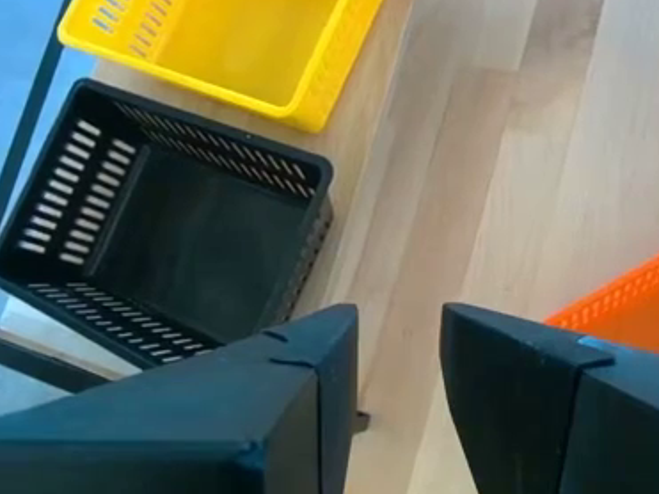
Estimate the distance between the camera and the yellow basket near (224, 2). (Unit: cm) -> 34.4cm.
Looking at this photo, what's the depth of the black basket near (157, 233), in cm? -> 33.2cm.
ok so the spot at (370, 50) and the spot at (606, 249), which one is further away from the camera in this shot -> The spot at (606, 249).
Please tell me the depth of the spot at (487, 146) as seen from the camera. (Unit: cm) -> 42.6cm.
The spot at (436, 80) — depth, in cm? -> 45.0cm.
